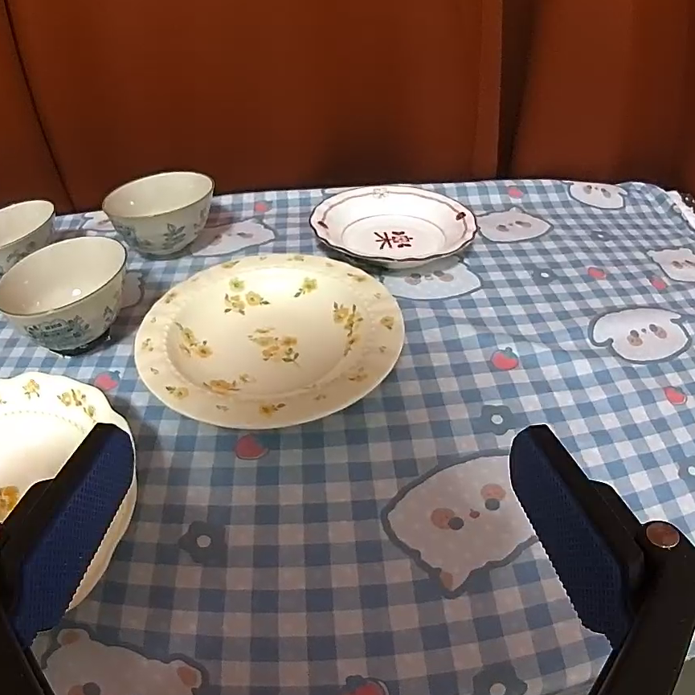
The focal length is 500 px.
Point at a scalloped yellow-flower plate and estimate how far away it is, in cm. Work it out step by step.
Location: (281, 338)
Edge pixels: (135, 351), (403, 332)
Size in pixels = √((403 - 135)² + (351 - 332)²) = 269 px
True size ≈ 20.2 cm
Distance = focal length · true size / size in pixels = 500 · 20.2 / 269 = 37.5 cm
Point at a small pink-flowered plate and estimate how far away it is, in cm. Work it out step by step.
Location: (393, 226)
Edge pixels: (311, 226), (476, 226)
Size in pixels = 476 - 311 = 165 px
True size ≈ 17.4 cm
Distance = focal length · true size / size in pixels = 500 · 17.4 / 165 = 52.7 cm
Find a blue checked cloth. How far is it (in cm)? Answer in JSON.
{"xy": [290, 585], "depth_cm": 23.8}
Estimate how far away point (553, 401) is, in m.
0.34
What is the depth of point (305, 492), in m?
0.29
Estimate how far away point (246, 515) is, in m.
0.28
